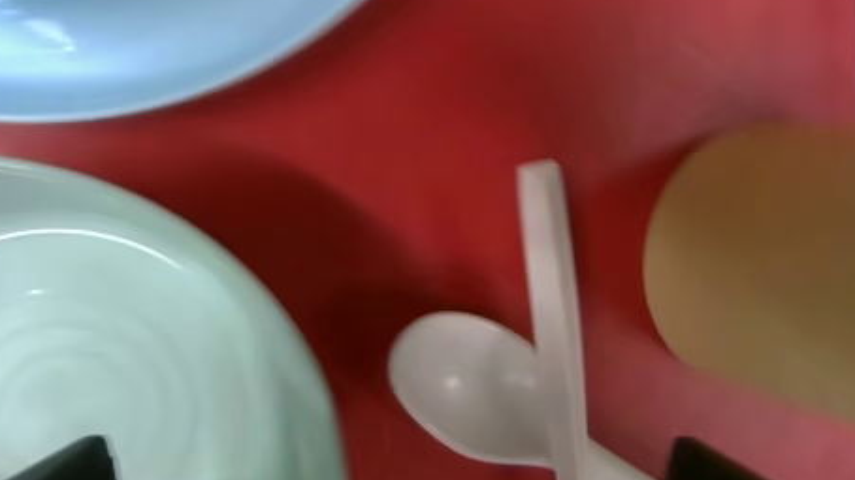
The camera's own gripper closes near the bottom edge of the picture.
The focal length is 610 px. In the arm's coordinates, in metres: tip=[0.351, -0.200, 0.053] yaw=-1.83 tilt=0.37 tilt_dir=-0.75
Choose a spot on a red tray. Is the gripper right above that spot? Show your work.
Red tray: pixel (579, 36)
Spot straight below the gripper: (348, 358)
Error right in the picture ≈ 0.058 m
Error up in the picture ≈ 0.079 m
Picture right, in the arm's axes = (cos(yaw), sin(yaw)) = (cos(-1.83), sin(-1.83)) = (-0.256, -0.967)
Picture up, in the arm's axes = (-sin(yaw), cos(yaw)) = (0.967, -0.256)
Move = error right × picture right + error up × picture up = 0.058 × (-0.256, -0.967) + 0.079 × (0.967, -0.256) = (0.062, -0.076) m
New position = tip + move = (0.351, -0.200) + (0.062, -0.076) = (0.413, -0.276) m
Length of the move = √(0.062² + (-0.076)²) = 0.098 m
Lined up (within 0.02 m)? 0.098 ≥ 0.02, so no
